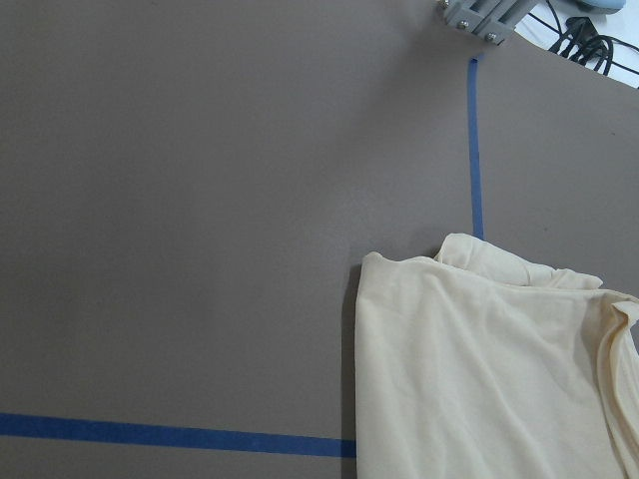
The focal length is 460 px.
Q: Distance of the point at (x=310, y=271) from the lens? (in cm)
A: Estimated at 30.5 centimetres.
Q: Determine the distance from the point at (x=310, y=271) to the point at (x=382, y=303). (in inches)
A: Estimated: 2.2 inches.
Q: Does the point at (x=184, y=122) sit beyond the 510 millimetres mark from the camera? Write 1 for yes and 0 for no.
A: 0
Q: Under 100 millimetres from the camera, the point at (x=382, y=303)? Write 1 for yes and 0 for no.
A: 0
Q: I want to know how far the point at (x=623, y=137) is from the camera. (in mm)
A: 485 millimetres.
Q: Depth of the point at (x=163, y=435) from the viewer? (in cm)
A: Estimated at 24.4 centimetres.
